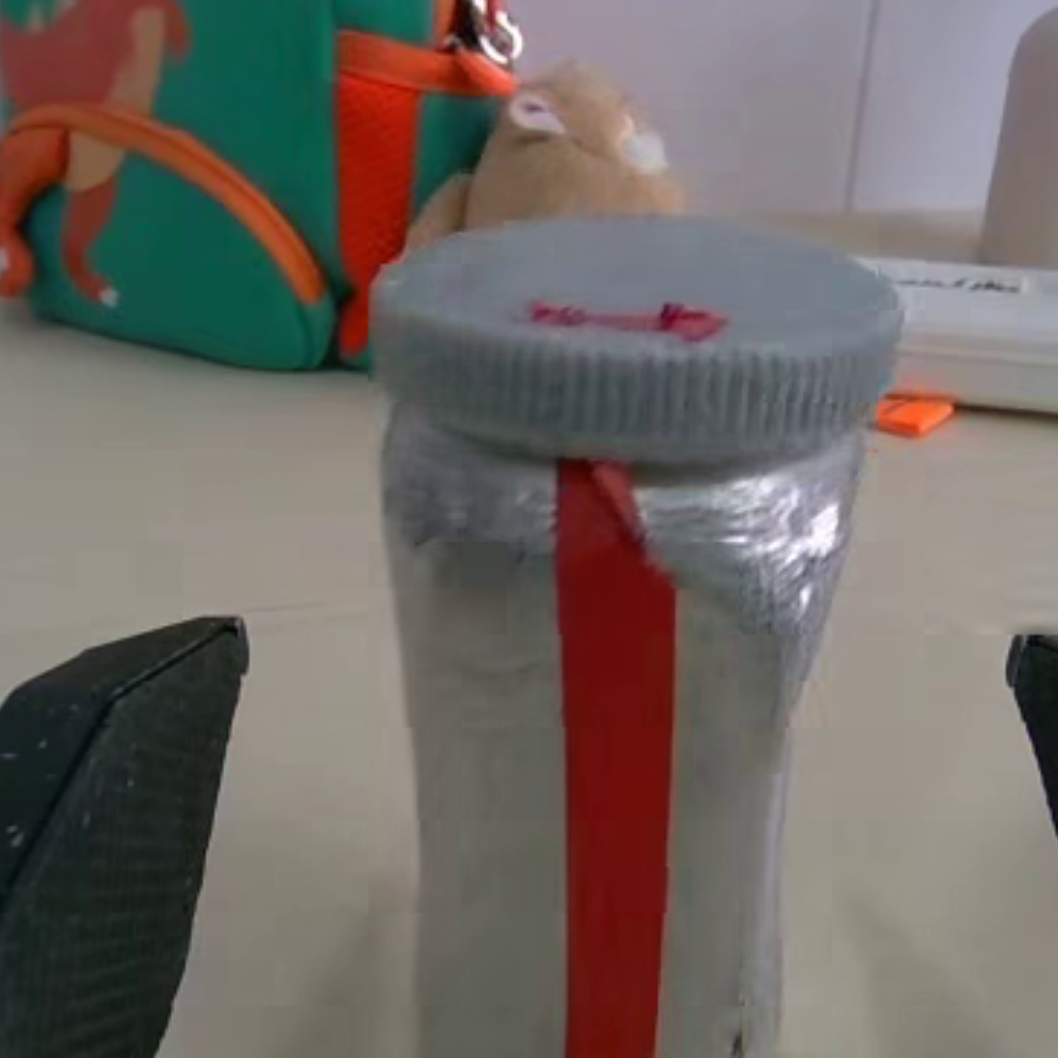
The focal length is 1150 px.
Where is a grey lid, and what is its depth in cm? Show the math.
Pixel: (511, 328)
Endpoints: (375, 340), (897, 340)
Size in pixels = 897 - 375 = 522 px
Real size ≈ 4.2 cm
Distance from the camera = focal length * real size / size in pixels = 1150 * 4.2 / 522 = 9.3 cm
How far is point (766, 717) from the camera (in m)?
0.100
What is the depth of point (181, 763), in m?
0.084
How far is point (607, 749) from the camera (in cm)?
9.6
